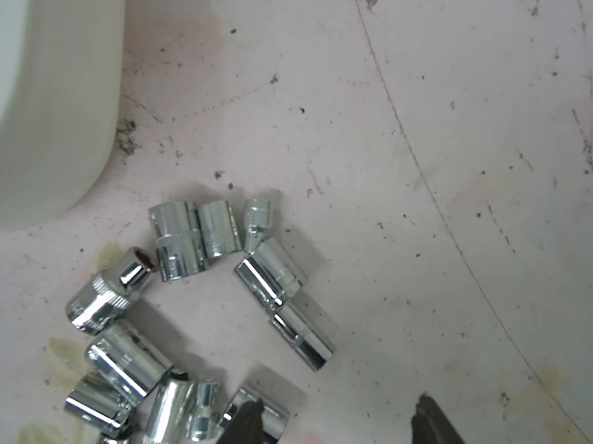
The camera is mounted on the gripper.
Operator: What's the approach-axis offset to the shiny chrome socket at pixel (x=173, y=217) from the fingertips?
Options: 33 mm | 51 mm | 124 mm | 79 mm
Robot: 51 mm
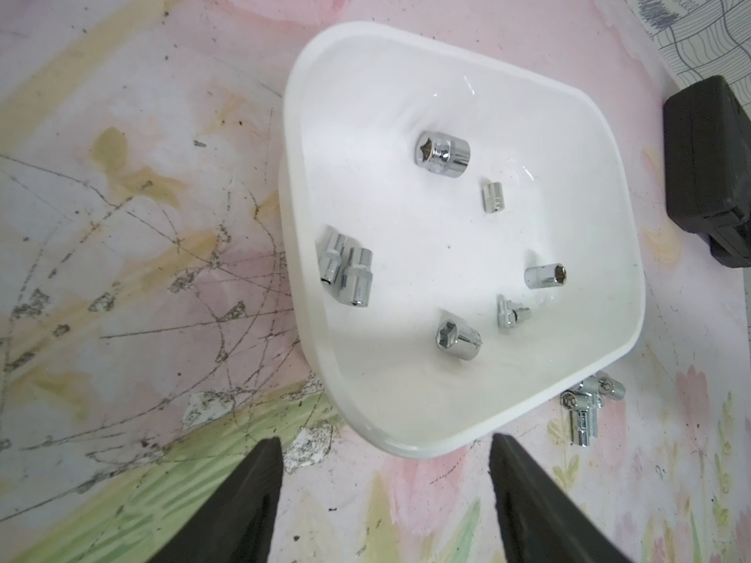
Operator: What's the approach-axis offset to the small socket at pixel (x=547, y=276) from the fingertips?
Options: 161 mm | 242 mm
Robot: 161 mm
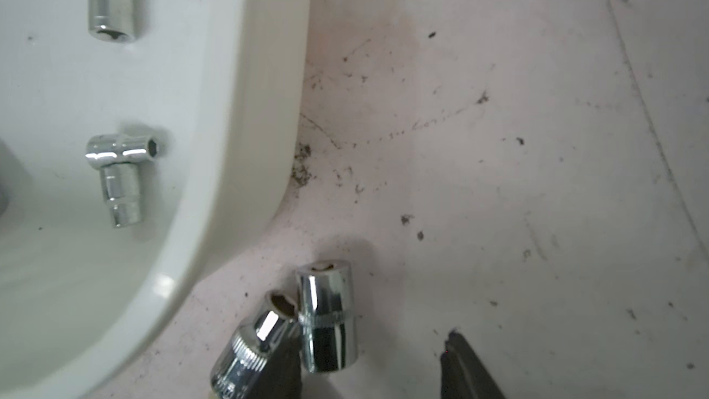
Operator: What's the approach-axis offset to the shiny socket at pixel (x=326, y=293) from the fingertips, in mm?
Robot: 16 mm
